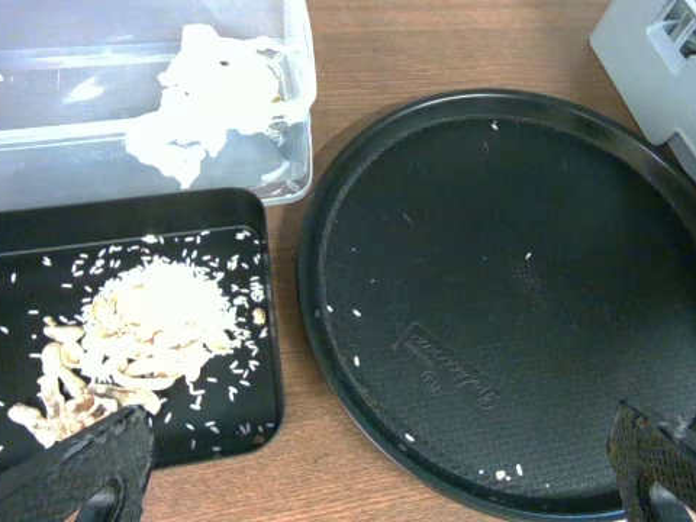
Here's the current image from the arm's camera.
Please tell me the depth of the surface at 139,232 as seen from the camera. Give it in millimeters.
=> 375mm
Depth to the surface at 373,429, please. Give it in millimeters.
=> 307mm
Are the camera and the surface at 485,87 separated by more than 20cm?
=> yes
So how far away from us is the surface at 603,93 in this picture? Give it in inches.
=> 18.5in
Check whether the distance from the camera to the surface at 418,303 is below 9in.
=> no
